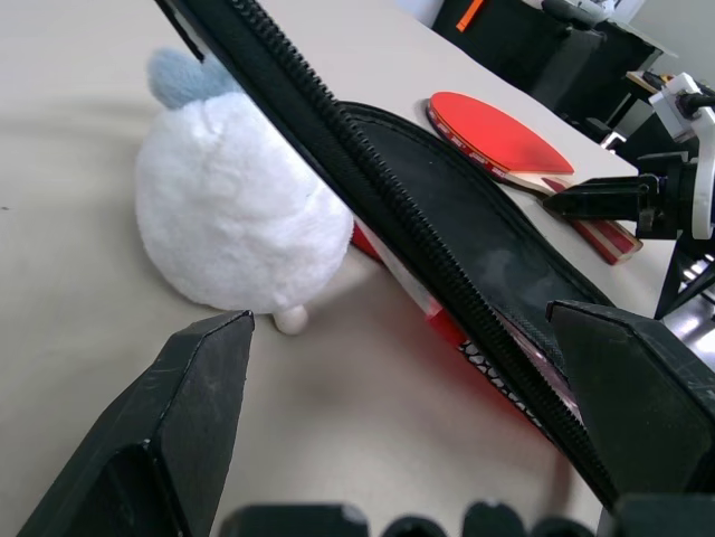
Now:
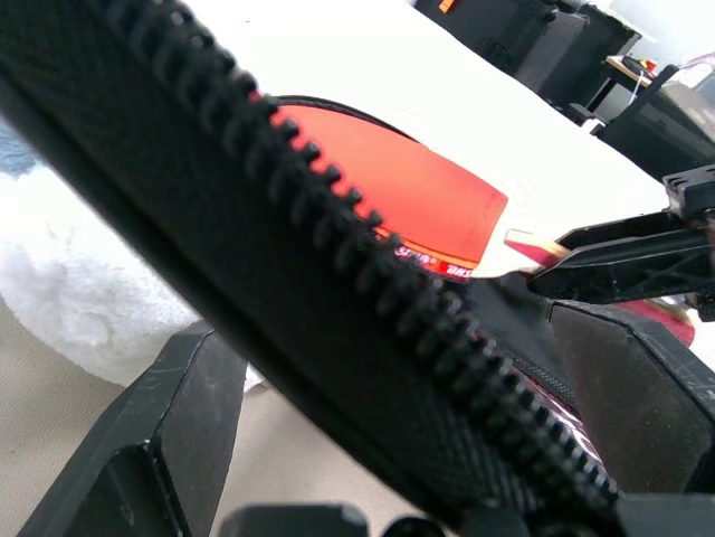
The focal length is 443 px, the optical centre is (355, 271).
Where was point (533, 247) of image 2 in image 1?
moved
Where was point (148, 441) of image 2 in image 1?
on the gripper
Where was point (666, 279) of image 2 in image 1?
moved
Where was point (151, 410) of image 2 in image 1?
on the gripper
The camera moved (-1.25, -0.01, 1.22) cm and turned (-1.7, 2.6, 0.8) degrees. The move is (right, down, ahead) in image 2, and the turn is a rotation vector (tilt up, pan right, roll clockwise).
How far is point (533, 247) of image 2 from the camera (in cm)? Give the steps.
In image 1: it moved, so can't triangulate
Depth by eye ≈ 19.4 cm
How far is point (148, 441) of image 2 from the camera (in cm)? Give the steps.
In image 1: it moves with the camera, so can't triangulate
Depth by eye ≈ 5.8 cm
